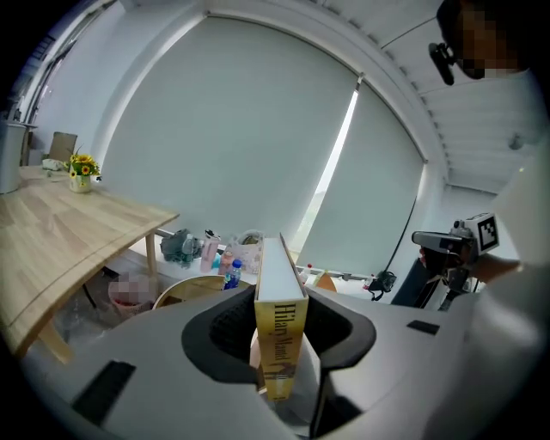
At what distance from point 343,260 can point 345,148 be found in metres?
1.082

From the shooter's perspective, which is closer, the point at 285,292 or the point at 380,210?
the point at 285,292

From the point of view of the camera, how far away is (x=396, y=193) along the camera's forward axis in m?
1.231

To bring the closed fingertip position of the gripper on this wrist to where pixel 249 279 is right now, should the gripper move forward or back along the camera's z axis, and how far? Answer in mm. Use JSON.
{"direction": "forward", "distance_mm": 718}

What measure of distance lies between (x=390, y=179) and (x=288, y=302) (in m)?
1.741

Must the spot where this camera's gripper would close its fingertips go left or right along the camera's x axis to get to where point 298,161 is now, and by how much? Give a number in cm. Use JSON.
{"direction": "right", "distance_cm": 15.6}

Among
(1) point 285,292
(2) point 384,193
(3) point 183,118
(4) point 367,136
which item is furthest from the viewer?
(2) point 384,193

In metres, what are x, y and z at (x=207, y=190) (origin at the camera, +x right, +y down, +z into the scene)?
(-0.469, -0.211, 0.810)

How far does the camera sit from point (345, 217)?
110.4cm

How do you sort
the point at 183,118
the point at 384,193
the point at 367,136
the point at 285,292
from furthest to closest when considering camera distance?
the point at 384,193 → the point at 367,136 → the point at 183,118 → the point at 285,292

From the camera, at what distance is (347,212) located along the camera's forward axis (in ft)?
3.593

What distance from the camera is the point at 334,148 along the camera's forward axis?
94.6 centimetres

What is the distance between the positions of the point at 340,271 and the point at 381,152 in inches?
52.33

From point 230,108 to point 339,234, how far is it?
4.394ft

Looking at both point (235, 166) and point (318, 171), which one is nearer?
point (235, 166)

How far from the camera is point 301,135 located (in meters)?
0.862

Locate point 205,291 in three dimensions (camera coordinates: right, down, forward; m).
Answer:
(-0.408, 0.407, 0.643)

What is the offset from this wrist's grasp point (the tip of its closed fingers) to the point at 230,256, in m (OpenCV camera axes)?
(-0.280, 0.156, 0.624)

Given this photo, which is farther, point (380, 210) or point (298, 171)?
point (380, 210)

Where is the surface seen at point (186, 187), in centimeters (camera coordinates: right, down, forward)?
(-61.5, -22.8, 76.6)

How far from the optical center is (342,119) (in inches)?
35.07

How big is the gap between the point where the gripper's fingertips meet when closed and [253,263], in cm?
81.8

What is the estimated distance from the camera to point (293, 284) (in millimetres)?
100

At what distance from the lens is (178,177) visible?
0.734m

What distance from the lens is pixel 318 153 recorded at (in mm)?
929

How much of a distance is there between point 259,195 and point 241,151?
33.0 centimetres

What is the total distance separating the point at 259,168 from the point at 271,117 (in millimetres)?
389
